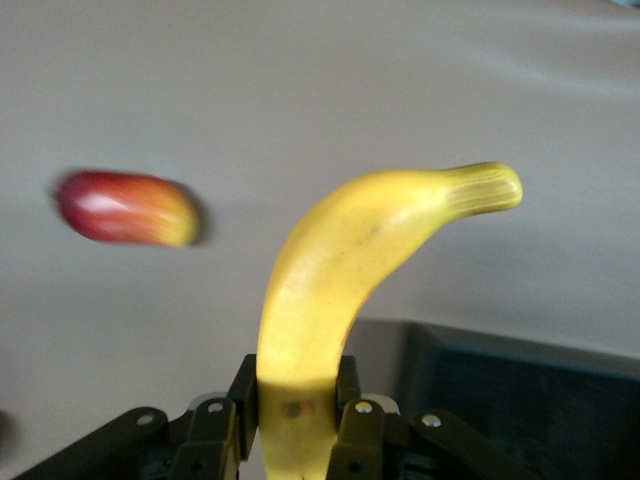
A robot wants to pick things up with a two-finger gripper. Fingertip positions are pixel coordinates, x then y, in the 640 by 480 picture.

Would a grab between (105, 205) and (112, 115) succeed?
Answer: No

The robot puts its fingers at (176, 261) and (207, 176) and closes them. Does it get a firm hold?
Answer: No

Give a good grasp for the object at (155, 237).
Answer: [[130, 254], [135, 164]]

